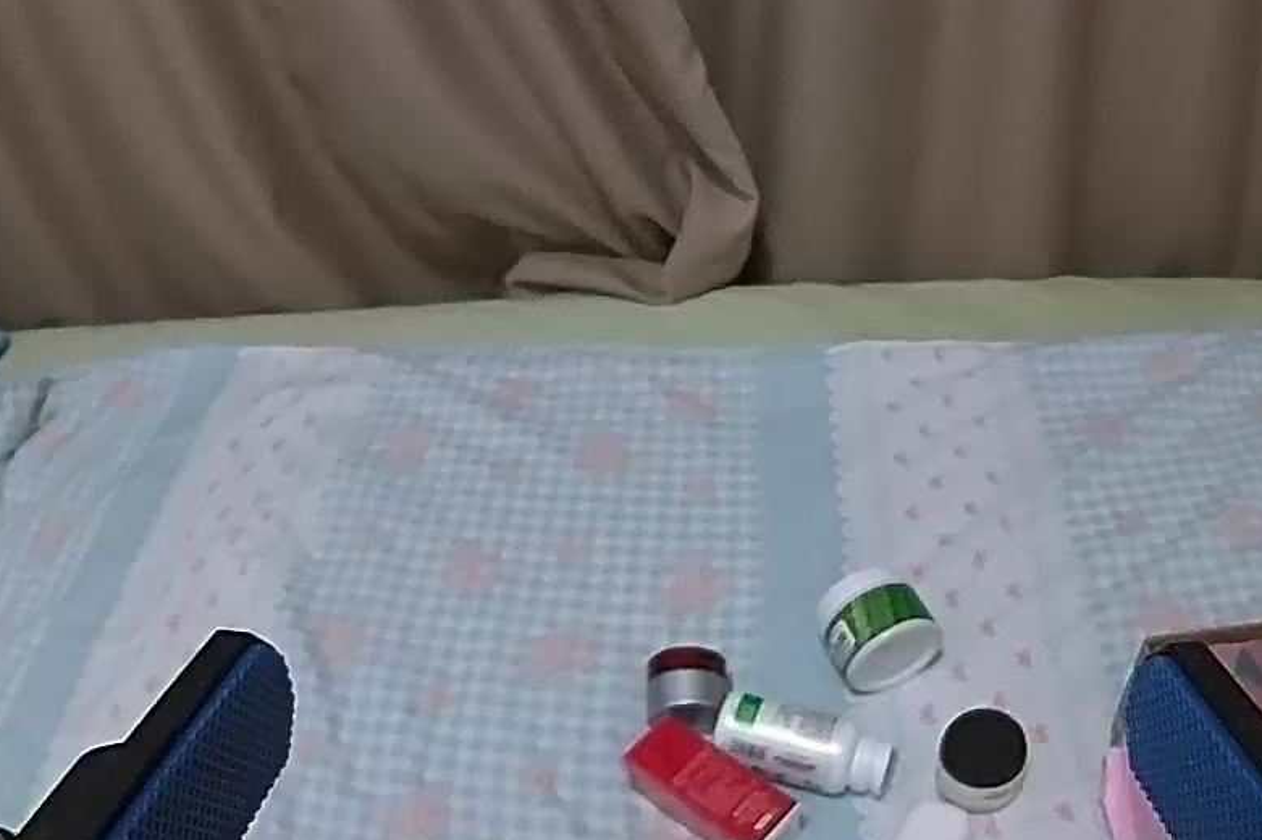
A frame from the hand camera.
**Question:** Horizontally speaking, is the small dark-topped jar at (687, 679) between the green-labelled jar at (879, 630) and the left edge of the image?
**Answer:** yes

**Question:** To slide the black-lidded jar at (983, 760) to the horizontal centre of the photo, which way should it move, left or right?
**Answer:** left

